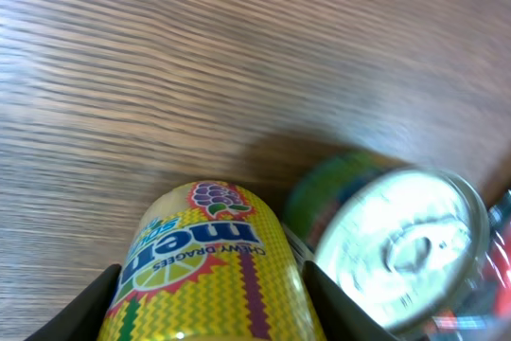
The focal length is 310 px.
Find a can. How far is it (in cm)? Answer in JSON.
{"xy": [386, 221], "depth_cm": 11.1}
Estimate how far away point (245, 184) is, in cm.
12.9
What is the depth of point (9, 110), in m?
0.103
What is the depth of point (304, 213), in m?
0.123
